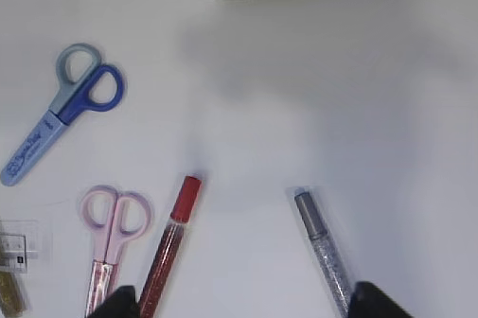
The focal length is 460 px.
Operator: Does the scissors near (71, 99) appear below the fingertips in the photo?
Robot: No.
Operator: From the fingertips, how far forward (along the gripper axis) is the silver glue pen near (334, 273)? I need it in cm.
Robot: Still 17.2 centimeters.
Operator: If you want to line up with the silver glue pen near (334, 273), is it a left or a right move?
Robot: For the silver glue pen near (334, 273), it's right.
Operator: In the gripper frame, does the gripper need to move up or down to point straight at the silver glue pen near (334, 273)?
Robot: It's down in the gripper's frame.
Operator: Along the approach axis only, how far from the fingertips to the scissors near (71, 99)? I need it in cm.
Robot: 24.4 centimeters or so.
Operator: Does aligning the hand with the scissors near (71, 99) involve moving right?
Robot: no
